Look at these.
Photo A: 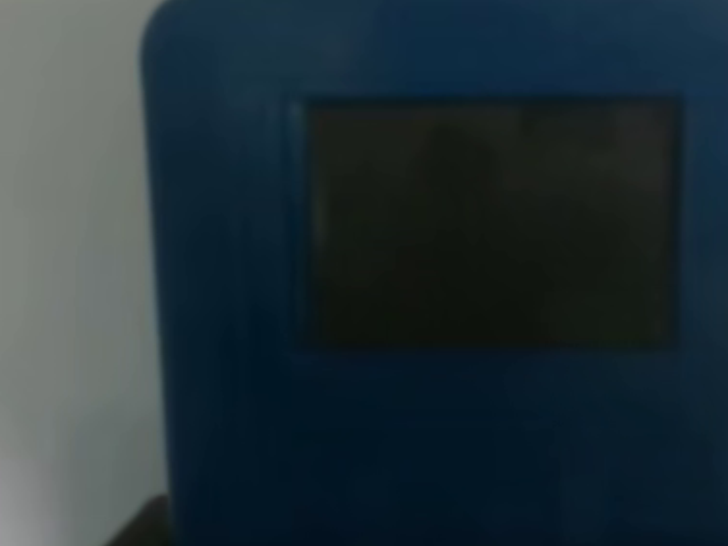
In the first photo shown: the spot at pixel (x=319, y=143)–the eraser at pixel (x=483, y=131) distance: 0.013m.
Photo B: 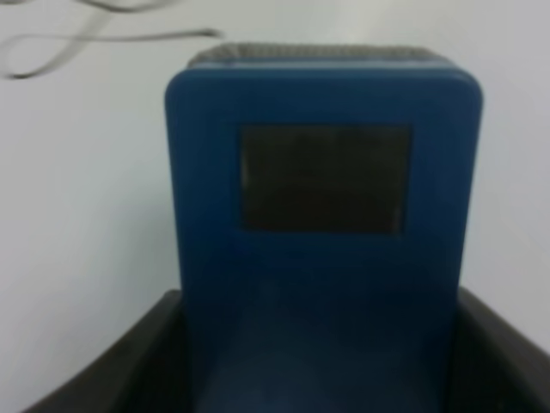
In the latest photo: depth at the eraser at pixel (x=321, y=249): 0.097m.
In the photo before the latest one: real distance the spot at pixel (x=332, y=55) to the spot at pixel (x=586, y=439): 0.037m.
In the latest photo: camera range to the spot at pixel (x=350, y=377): 0.104m.
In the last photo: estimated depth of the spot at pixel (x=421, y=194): 0.093m.
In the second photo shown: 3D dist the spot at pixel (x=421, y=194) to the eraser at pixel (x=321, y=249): 0.020m.
